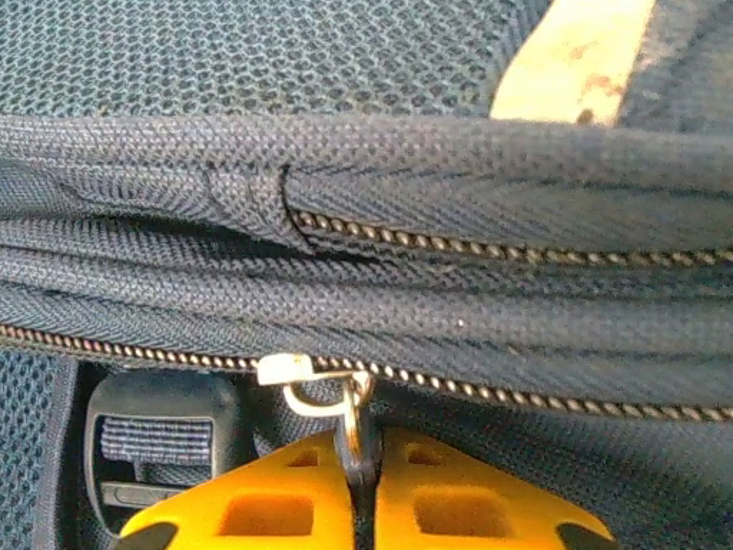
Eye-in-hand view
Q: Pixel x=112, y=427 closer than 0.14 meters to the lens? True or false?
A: true
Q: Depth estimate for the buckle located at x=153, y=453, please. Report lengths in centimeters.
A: 9.5 centimeters
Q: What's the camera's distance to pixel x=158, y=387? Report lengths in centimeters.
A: 9.9 centimeters
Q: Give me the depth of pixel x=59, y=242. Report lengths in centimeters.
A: 8.7 centimeters
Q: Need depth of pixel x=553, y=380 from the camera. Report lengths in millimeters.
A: 70 millimeters
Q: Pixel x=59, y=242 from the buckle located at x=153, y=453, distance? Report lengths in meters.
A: 0.038 meters
